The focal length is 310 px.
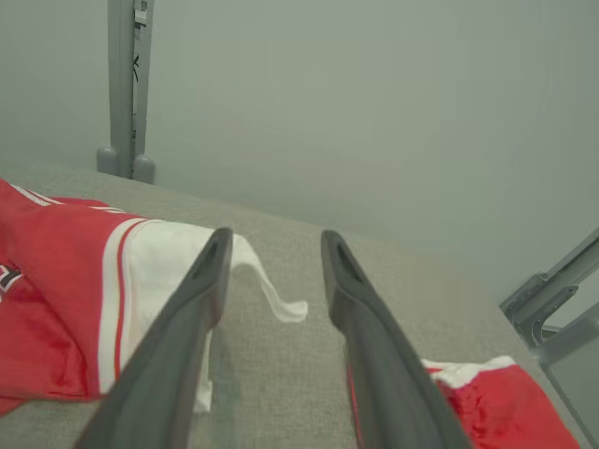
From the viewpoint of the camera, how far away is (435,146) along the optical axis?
0.592 metres

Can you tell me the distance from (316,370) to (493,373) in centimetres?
11.7

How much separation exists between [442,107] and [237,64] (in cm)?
36.2

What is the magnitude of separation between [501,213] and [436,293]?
46.4cm

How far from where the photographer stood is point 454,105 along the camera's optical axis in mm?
551

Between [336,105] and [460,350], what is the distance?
0.418m

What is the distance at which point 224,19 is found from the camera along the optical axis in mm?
452

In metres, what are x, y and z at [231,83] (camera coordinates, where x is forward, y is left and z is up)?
(0.507, 0.115, 0.237)

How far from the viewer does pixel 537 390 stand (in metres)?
0.228

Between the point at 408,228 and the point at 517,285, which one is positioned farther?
the point at 517,285

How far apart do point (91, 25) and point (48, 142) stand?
240mm

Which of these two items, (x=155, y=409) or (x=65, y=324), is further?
(x=65, y=324)

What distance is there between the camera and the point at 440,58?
0.507 metres

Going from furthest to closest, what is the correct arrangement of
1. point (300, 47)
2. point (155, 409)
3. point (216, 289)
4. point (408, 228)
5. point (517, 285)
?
point (517, 285), point (408, 228), point (300, 47), point (216, 289), point (155, 409)

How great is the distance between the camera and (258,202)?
648mm

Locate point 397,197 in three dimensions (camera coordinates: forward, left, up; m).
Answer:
(0.652, -0.204, 0.057)

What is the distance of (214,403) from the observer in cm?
17.3

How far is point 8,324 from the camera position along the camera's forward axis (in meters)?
0.161

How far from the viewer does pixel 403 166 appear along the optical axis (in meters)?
0.612

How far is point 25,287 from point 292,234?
0.238m

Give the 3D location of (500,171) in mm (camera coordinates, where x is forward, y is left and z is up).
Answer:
(632, -401, 107)

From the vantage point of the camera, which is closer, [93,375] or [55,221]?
[93,375]

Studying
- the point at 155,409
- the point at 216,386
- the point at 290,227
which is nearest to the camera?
the point at 155,409
